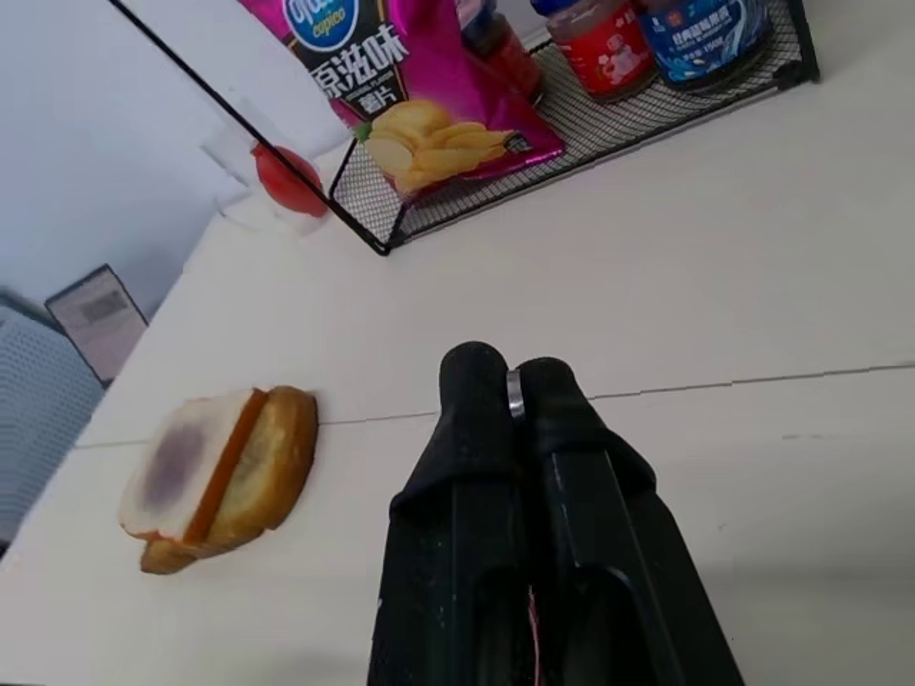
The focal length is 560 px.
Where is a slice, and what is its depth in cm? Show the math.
Location: (179, 482)
Endpoints: (154, 539), (216, 397)
Size in the image = √((216 - 154)² + (539 - 397)²) = 155 px
Actual size ≈ 9.9 cm
Depth = focal length · actual size / size in the image = 560 · 9.9 / 155 = 35.8 cm
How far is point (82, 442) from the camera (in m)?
0.64
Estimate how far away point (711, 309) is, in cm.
23.3
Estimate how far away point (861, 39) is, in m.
0.26
